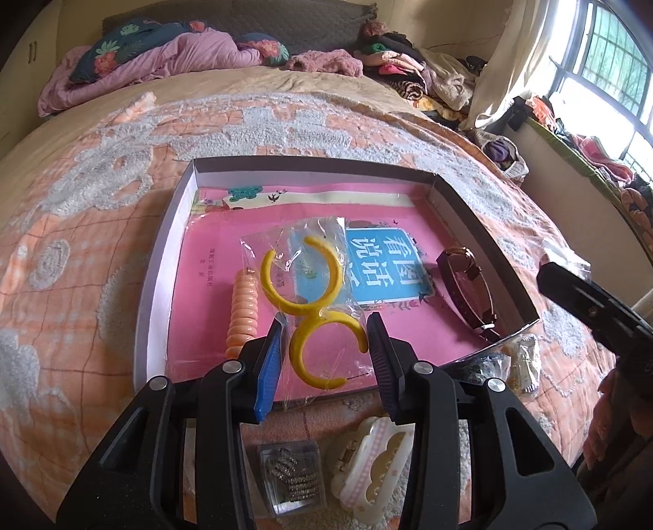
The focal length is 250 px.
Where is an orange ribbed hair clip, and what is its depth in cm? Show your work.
Location: (244, 306)
Opposite edges: (230, 312), (258, 316)
Size in pixels = √((258 − 230)² + (316 − 312)²) = 28 px
Actual size ≈ 1.8 cm
Distance = focal length × actual size / size in pixels = 250 × 1.8 / 28 = 16.1 cm
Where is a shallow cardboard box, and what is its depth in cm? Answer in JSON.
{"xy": [163, 261], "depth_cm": 15.3}
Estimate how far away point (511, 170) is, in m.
1.104
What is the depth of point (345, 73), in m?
1.075
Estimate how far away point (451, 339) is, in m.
0.181
